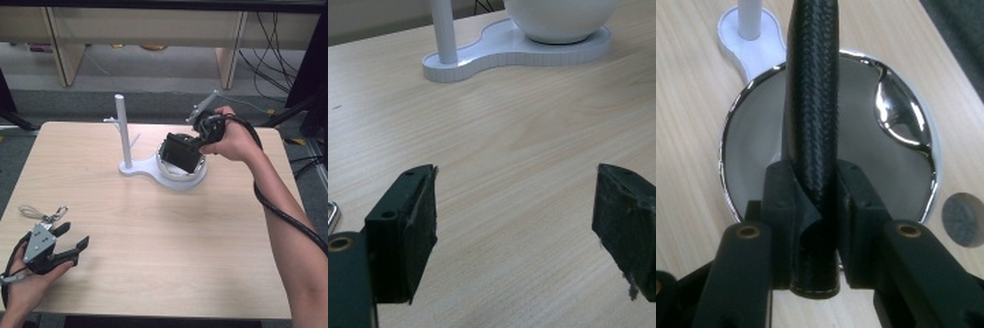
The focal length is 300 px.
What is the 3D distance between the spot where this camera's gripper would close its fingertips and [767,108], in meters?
0.080

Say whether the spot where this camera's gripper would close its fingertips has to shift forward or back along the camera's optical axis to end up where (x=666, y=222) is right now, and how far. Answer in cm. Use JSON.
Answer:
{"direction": "forward", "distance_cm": 10.4}

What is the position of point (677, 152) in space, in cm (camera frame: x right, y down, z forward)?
(-11.7, -1.0, 23.2)

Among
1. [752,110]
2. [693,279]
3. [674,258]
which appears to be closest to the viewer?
[693,279]

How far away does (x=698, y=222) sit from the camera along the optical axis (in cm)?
22.2

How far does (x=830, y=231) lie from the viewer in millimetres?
101

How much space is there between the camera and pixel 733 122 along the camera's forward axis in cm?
16.8

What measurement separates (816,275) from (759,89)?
0.369 feet

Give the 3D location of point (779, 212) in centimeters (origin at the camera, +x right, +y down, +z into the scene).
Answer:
(-1.1, 1.3, 7.6)

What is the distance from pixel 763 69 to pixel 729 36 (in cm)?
4.5

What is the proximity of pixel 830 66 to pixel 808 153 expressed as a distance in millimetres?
31

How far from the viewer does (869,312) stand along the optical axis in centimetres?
23.5

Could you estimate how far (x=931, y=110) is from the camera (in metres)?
0.295

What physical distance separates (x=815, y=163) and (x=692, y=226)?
162 millimetres

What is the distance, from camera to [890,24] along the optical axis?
12.35 inches

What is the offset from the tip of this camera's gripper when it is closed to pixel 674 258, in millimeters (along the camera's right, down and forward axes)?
(-105, 63, 99)

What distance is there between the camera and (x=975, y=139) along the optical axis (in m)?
0.296

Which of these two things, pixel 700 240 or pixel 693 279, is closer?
pixel 693 279

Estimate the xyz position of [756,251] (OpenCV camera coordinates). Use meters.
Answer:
(-0.014, 0.019, 0.063)

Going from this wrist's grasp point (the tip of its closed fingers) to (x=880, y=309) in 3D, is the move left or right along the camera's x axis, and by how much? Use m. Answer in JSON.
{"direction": "right", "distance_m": 0.020}

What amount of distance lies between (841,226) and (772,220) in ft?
0.083

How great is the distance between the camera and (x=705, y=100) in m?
0.248

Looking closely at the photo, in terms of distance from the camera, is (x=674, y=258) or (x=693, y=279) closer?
(x=693, y=279)

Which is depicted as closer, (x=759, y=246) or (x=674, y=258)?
(x=759, y=246)

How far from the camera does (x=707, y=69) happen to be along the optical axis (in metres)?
0.256

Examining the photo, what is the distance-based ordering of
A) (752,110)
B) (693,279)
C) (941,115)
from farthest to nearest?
(941,115) > (752,110) > (693,279)

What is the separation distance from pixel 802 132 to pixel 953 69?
0.266 m
